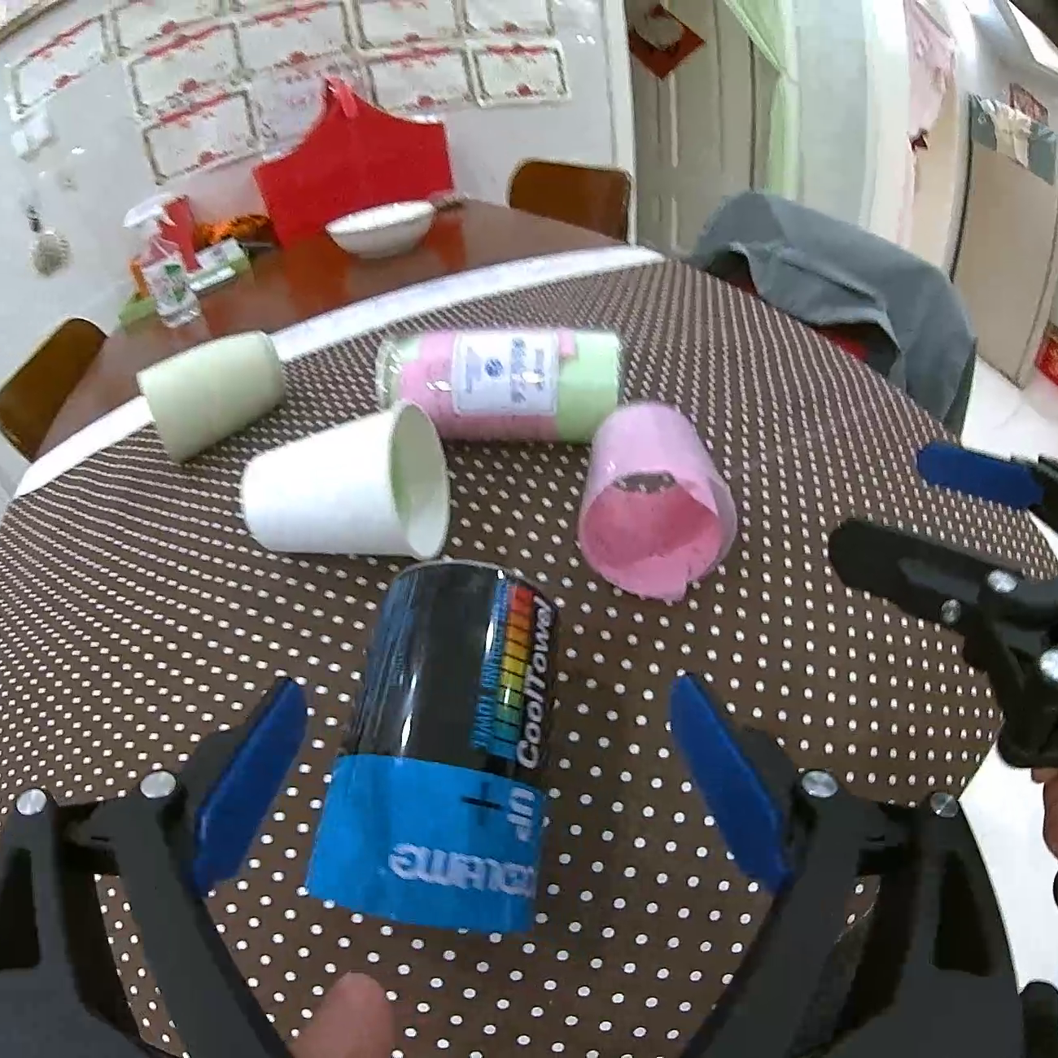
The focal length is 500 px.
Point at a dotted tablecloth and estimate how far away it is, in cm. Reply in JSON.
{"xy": [806, 570], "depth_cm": 21.6}
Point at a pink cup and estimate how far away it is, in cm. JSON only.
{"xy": [653, 505], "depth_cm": 24.1}
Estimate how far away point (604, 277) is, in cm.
48.1
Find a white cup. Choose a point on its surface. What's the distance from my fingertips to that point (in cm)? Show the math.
Where the fingertips would meet: at (483, 675), depth ~ 13.1 cm
White cup: at (342, 496), depth ~ 20.8 cm
Ahead = object depth - fingertip depth = 20.8 - 13.1 = 7.7 cm
Right of the fingertips ~ -6.1 cm
Down from the fingertips ~ -5.5 cm
Straight-line distance = sqrt(ahead**2 + right**2 + down**2) = sqrt(7.7**2 + (-6.1)**2 + (-5.5)**2) = 11.3 cm
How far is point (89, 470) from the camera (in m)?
0.36
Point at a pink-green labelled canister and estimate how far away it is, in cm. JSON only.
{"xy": [504, 382], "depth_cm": 25.4}
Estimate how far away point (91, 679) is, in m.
0.21
